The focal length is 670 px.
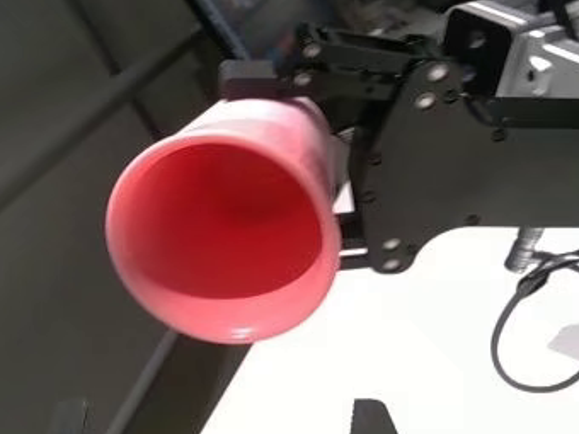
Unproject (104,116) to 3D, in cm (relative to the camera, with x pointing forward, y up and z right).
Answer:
(99.5, 15.4, -28.3)

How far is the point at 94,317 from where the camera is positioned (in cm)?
112.8

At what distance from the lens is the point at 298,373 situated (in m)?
0.55

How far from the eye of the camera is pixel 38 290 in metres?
1.04

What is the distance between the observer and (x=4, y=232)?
101.0cm

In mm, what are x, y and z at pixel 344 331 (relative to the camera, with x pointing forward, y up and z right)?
(575, -97, 45)

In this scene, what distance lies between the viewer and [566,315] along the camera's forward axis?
1.525 ft

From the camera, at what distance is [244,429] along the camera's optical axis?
20.46 inches

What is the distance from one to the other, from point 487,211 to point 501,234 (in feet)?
1.14

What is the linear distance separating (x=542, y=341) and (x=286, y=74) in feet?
1.00

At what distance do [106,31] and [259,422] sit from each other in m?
1.15

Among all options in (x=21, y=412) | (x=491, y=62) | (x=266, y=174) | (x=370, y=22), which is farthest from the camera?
(x=370, y=22)

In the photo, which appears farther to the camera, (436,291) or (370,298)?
(370,298)

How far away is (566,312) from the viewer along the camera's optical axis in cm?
46.6

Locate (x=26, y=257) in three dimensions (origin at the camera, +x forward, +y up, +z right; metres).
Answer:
(1.036, -0.066, -0.428)

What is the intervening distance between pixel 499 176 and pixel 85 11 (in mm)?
1318

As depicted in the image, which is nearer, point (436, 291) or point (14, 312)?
point (436, 291)

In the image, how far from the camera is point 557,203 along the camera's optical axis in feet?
0.85

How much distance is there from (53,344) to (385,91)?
3.049ft

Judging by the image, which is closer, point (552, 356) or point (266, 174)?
point (266, 174)

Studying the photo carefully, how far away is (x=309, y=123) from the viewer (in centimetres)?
22.3

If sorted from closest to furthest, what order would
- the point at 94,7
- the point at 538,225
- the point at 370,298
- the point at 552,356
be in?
the point at 538,225 → the point at 552,356 → the point at 370,298 → the point at 94,7

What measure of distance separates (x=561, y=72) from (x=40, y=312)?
90.1cm
